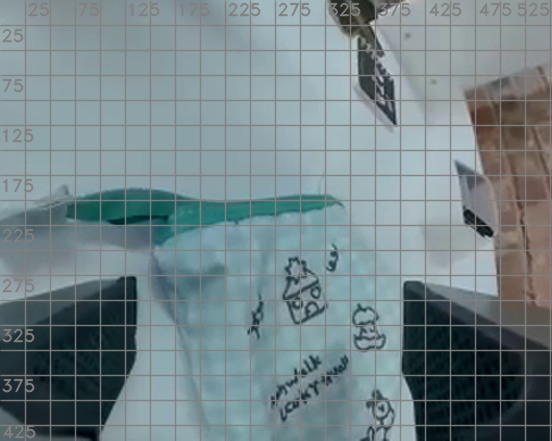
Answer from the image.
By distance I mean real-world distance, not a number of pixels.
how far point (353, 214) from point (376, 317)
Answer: about 102 mm
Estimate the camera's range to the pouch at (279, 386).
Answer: about 130 mm
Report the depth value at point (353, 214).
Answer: about 254 mm
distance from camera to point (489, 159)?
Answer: about 508 mm
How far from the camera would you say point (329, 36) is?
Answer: about 273 mm
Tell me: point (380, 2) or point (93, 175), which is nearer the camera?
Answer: point (93, 175)
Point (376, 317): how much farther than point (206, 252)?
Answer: about 51 mm
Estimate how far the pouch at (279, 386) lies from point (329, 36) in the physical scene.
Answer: about 306 mm
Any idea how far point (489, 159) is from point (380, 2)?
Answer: about 725 mm
